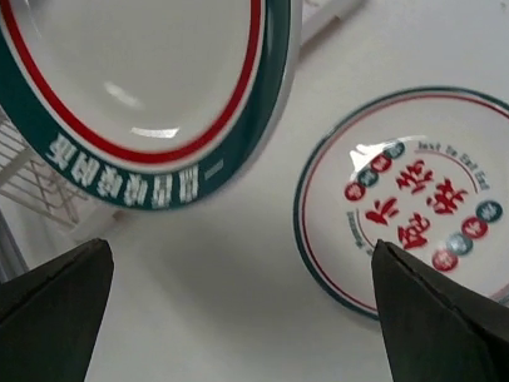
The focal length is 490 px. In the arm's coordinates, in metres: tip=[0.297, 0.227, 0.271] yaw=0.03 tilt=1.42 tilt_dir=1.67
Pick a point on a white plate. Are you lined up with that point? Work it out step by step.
White plate: at (441, 172)
Spot straight below the gripper: (403, 379)
Error right in the picture: about 0.054 m
Error up in the picture: about 0.152 m
Picture right, in the arm's axes = (cos(yaw), sin(yaw)) = (cos(0.03), sin(0.03)) = (1.000, 0.030)
Picture up, in the arm's axes = (-sin(yaw), cos(yaw)) = (-0.030, 1.000)
Move = error right * picture right + error up * picture up = 0.054 * (1.000, 0.030) + 0.152 * (-0.030, 1.000) = (0.049, 0.154) m
Goal = tip + move = (0.297, 0.227) + (0.049, 0.154) = (0.346, 0.381) m
Length of the move = sqrt(0.049^2 + 0.154^2) = 0.162 m
Lined up (within 0.02 m)? 0.162 >= 0.02, so no
